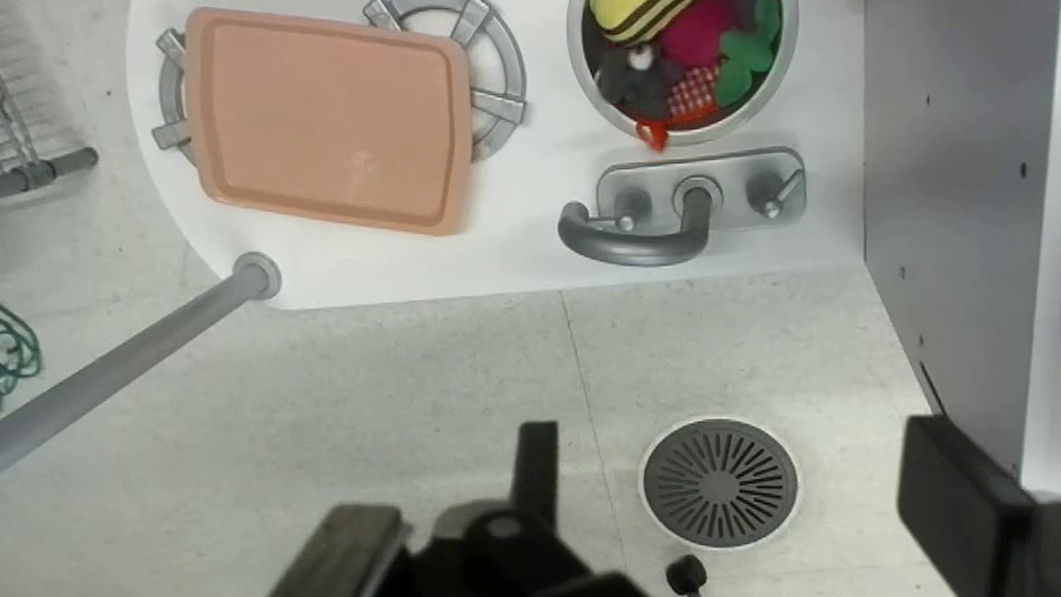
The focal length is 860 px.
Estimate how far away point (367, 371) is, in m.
1.358
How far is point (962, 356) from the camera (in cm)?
37.3
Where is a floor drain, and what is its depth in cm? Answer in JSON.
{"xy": [719, 468], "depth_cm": 131.9}
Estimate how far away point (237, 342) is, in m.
1.368
